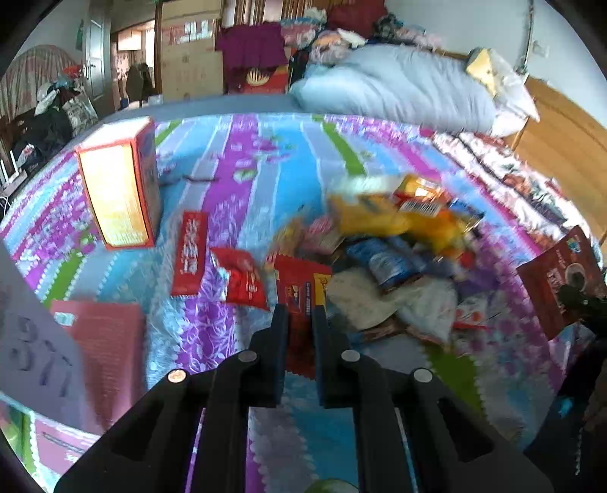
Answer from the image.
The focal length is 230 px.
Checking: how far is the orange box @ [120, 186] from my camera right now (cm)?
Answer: Roughly 17.7 centimeters.
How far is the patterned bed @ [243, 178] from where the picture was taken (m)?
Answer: I'd estimate 0.355 meters.
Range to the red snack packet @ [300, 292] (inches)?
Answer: Depth: 5.4 inches.
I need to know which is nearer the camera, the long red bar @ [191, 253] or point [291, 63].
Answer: The long red bar @ [191, 253] is closest.
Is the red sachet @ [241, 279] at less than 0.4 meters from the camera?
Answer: yep
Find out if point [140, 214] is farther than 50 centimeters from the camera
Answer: nope
